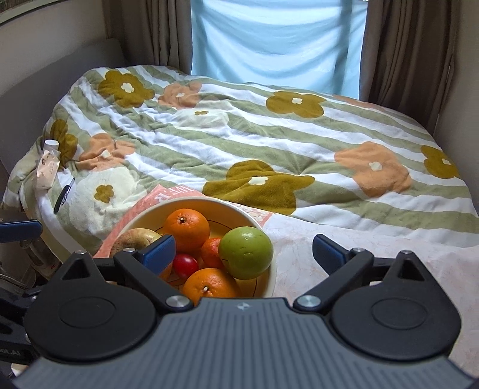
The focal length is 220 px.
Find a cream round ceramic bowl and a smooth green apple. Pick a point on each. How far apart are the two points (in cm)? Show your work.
Cream round ceramic bowl: at (271, 281), depth ≈ 21.0 cm
Smooth green apple: at (245, 253), depth ≈ 20.0 cm
Gap across the image ≈ 4.3 cm
Depth gap = 21.0 - 20.0 = 1.0 cm
Distance = sqrt(gap across the image^2 + depth gap^2) = sqrt(4.3^2 + 1.0^2) = 4.4 cm
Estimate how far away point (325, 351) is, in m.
0.037
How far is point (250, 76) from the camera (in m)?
1.358
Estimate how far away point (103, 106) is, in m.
0.869
